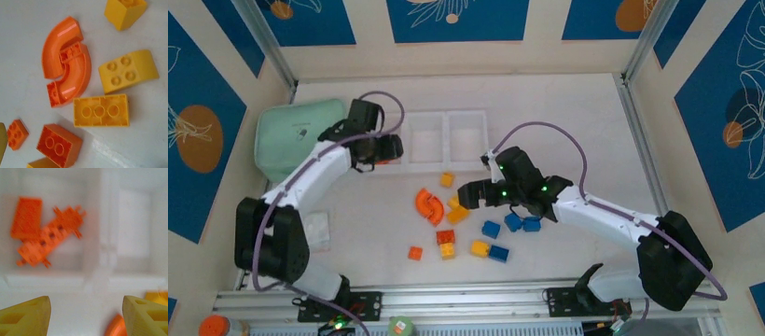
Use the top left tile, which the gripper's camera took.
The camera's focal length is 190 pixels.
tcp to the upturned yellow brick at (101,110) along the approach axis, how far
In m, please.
Around 0.085 m

